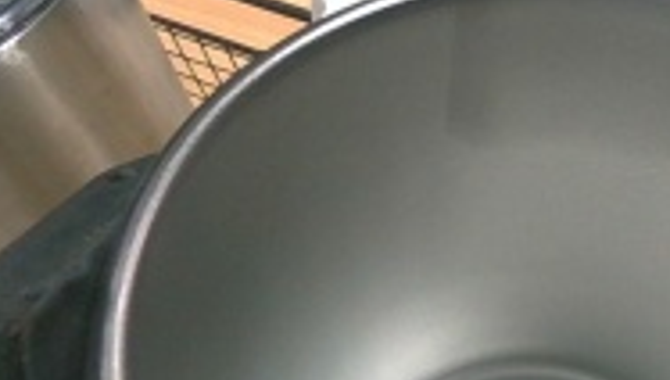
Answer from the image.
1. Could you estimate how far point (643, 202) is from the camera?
3.7 inches
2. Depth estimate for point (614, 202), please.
3.8 inches
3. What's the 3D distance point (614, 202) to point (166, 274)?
2.2 inches
